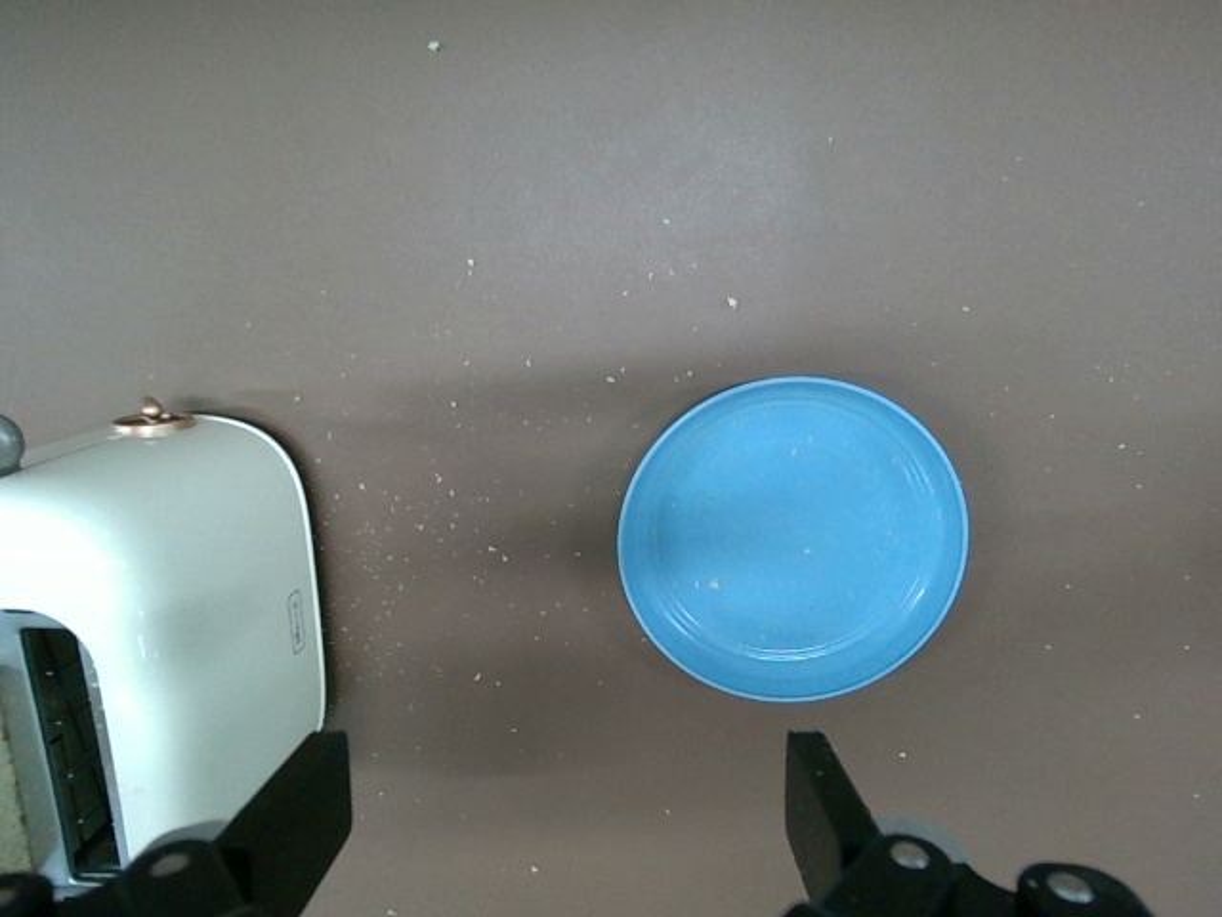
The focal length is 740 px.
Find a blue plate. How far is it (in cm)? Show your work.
Location: (795, 514)
Endpoints: (619, 538), (967, 538)
Span in pixels = 967 - 619 = 348 px
True span ≈ 19.9 cm
Distance from the camera = focal length × true span / span in pixels = 740 × 19.9 / 348 = 42.3 cm
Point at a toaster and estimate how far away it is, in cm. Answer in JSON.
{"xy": [163, 682], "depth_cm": 32.0}
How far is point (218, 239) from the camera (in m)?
0.42
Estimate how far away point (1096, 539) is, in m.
0.44
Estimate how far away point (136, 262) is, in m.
0.43
